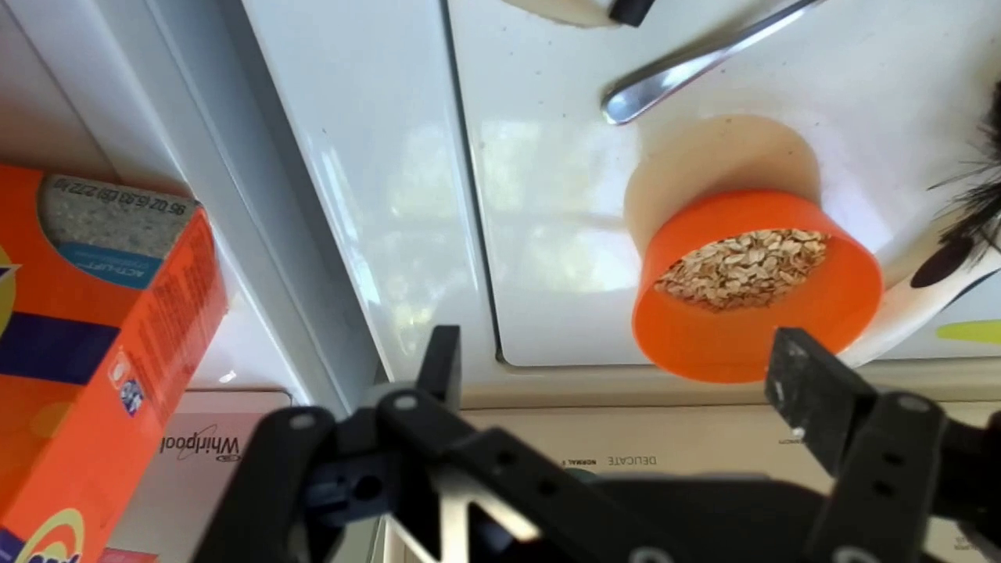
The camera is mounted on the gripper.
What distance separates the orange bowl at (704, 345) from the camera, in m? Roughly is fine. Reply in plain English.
From the viewpoint of this photo, the orange bowl at (704, 345) is 0.34 m away.

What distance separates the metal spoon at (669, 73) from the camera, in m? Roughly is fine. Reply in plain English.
From the viewpoint of this photo, the metal spoon at (669, 73) is 0.25 m away.

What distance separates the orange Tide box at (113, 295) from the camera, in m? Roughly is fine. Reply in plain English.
From the viewpoint of this photo, the orange Tide box at (113, 295) is 0.27 m away.

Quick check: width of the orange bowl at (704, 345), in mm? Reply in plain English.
The orange bowl at (704, 345) is roughly 113 mm across.

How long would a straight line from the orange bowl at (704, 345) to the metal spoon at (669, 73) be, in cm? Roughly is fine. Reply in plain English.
From the orange bowl at (704, 345) to the metal spoon at (669, 73) it is 16 cm.

